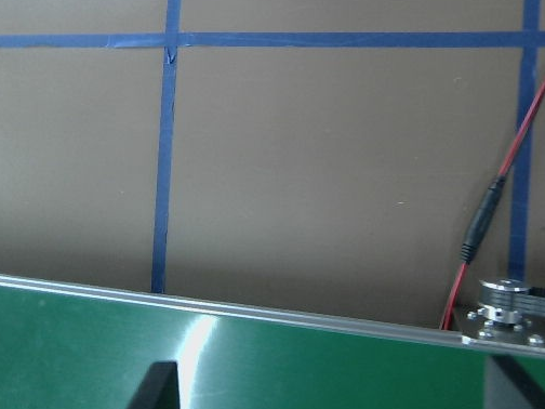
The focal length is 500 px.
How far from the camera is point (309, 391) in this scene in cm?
28.0

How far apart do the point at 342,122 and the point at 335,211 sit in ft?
0.20

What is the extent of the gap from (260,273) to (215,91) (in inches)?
5.22

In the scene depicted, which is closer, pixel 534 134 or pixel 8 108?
pixel 534 134

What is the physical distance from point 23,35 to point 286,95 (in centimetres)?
21.5

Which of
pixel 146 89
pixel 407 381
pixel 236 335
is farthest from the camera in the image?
pixel 146 89

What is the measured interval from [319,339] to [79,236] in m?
0.21

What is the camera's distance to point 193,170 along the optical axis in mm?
362

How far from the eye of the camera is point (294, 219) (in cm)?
34.6

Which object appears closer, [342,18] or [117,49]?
[342,18]

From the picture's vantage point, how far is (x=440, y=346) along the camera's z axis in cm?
25.9

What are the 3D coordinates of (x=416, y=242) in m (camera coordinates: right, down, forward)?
(0.095, 0.025, 0.327)

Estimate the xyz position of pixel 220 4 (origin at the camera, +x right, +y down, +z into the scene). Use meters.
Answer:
(-0.037, -0.142, 0.352)

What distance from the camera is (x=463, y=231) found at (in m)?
0.32

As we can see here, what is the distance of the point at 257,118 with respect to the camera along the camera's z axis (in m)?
0.35

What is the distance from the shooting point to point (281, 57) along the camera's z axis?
34.3 cm

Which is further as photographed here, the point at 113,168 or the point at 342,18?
the point at 113,168

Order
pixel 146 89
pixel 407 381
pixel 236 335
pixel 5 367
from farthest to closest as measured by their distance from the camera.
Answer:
pixel 146 89, pixel 5 367, pixel 236 335, pixel 407 381

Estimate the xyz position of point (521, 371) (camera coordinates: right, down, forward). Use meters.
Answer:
(0.066, 0.044, 0.132)

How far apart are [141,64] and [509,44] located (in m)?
0.26

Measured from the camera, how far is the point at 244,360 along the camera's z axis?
28.8cm

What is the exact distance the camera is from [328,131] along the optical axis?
33.8 cm

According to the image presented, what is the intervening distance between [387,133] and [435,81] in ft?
0.15
